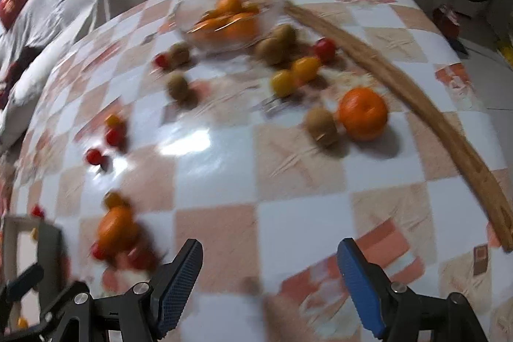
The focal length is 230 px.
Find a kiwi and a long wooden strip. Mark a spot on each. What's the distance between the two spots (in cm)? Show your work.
Kiwi: pixel (321, 124), depth ≈ 14.7 cm
Long wooden strip: pixel (414, 95), depth ≈ 15.5 cm
Offset across the image ≈ 9.8 cm
Depth offset = 15.5 − 14.7 = 0.8 cm
Distance = √(offset across the image² + depth offset²) = √(9.8² + 0.8²) = 9.8 cm
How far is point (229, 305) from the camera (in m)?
0.141
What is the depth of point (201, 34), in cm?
16.6
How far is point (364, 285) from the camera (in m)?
0.079
